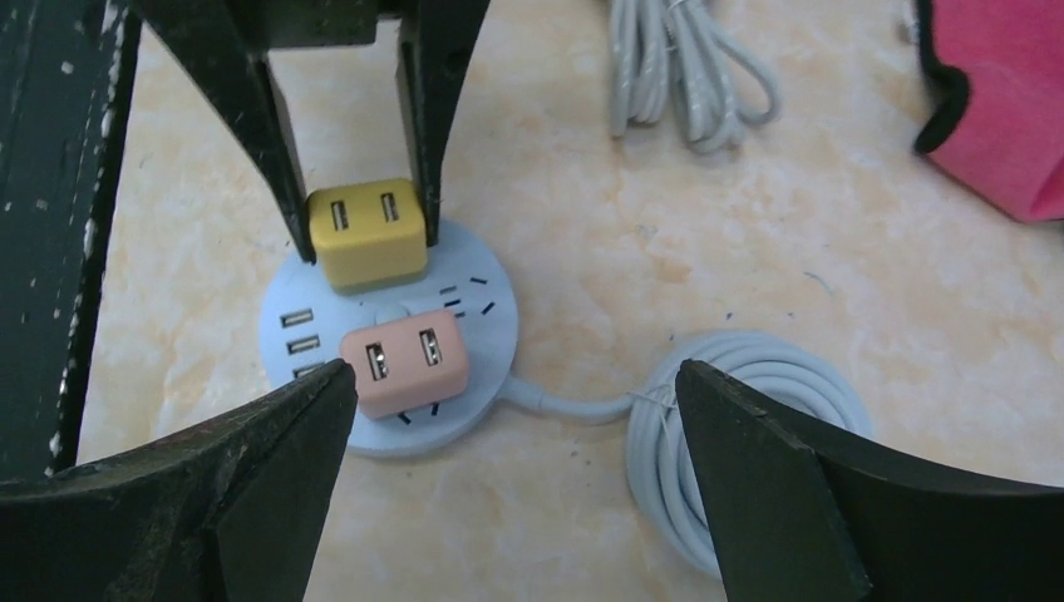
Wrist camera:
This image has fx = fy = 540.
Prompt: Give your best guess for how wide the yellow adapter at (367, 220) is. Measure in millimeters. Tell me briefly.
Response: Somewhere near 39 mm.

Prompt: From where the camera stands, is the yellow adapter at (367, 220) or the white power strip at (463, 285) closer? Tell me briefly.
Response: the yellow adapter

